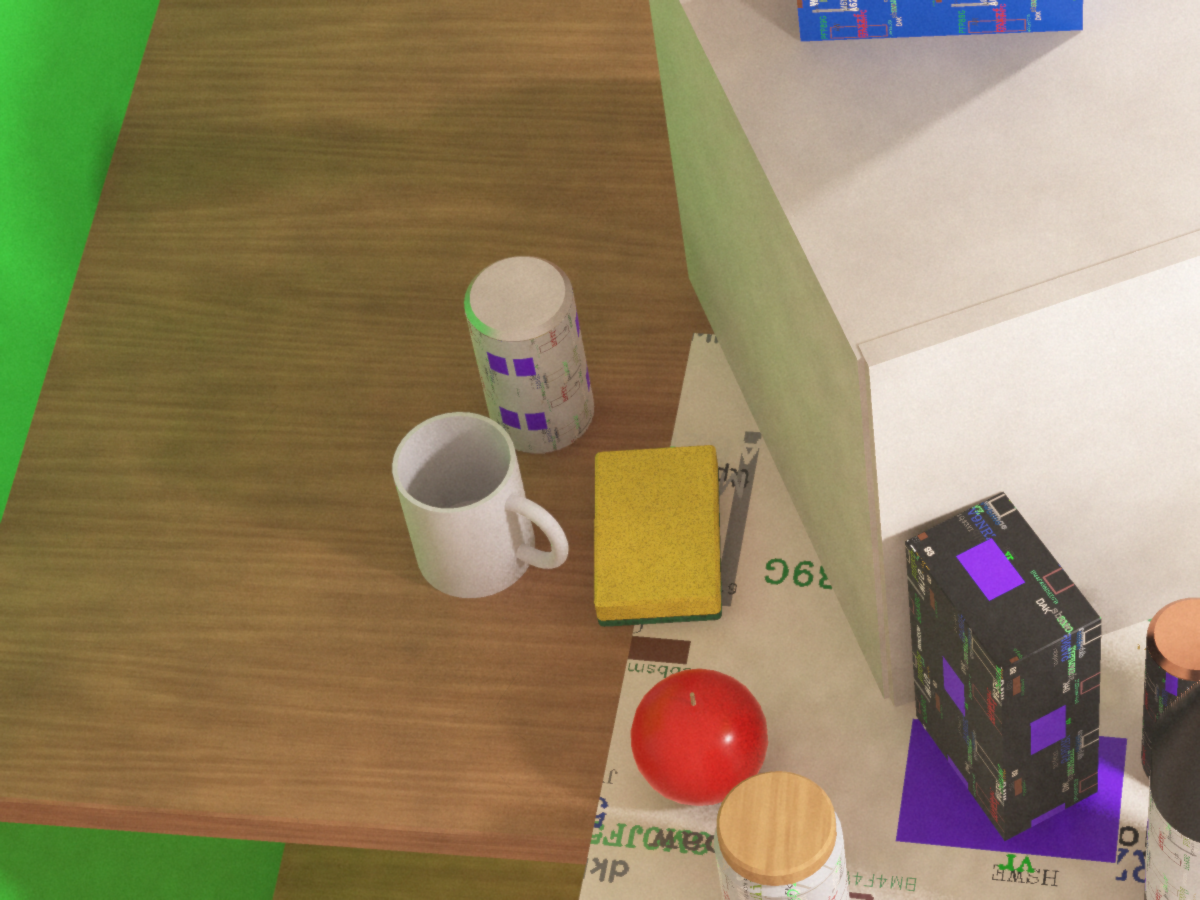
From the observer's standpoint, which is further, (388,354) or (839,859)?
(388,354)

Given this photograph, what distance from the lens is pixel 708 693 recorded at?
1803mm

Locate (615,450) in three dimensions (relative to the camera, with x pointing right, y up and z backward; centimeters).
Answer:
(1.0, 0.0, -200.1)

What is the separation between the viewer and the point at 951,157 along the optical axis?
5.522 ft

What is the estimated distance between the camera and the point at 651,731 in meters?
1.802

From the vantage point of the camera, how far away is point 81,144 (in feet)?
7.008

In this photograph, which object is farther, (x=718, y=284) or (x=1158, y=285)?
(x=718, y=284)

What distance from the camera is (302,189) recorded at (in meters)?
2.161

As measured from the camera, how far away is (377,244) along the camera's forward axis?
83.63 inches

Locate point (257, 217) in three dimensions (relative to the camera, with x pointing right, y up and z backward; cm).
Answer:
(-23.0, 15.6, -215.1)

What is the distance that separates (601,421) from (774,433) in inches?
5.03

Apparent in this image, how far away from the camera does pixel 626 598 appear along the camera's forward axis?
190.4cm

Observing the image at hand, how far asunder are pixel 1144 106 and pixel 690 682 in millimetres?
410

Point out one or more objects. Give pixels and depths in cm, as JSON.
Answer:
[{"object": "mug", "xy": [478, 531], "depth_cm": 189.4}, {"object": "box", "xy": [1005, 664], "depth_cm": 166.4}]

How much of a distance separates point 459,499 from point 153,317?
10.60 inches

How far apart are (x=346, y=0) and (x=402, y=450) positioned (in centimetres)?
48.0

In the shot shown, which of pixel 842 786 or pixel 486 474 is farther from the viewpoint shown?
pixel 486 474

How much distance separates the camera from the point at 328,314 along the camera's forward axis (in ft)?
6.868
